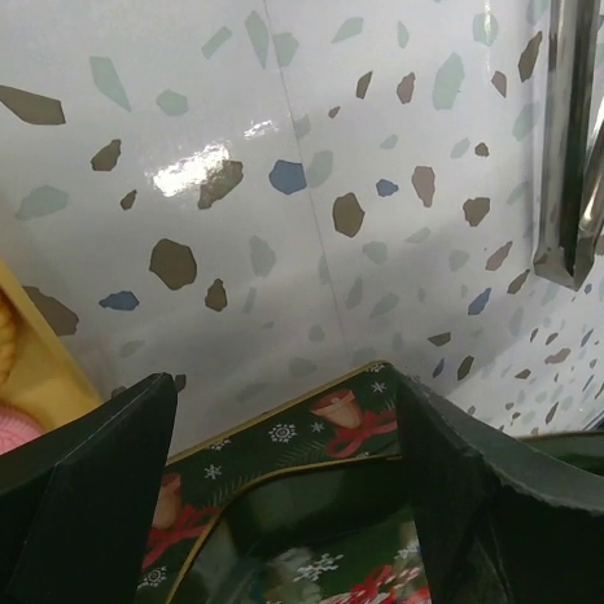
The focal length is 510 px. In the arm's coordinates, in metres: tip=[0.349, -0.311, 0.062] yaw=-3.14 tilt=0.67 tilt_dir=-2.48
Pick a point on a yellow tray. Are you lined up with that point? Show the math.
Yellow tray: at (48, 386)
Going straight down, the gripper lands at: (218, 318)
Offset right in the picture ≈ -0.059 m
Offset up in the picture ≈ -0.005 m
Picture right, in the arm's axes = (cos(yaw), sin(yaw)) = (cos(-3.14), sin(-3.14)) = (-1.000, -0.002)
Picture up, in the arm's axes = (-sin(yaw), cos(yaw)) = (0.002, -1.000)
Move = offset right · picture right + offset up · picture up = -0.059 · (-1.000, -0.002) + (-0.005) · (0.002, -1.000) = (0.059, 0.005) m
Goal = tip + move = (0.349, -0.311) + (0.059, 0.005) = (0.408, -0.306) m
Distance to move = √(0.059² + 0.005²) = 0.059 m
Lined up (within 0.02 m)? 0.059 ≥ 0.02, so no
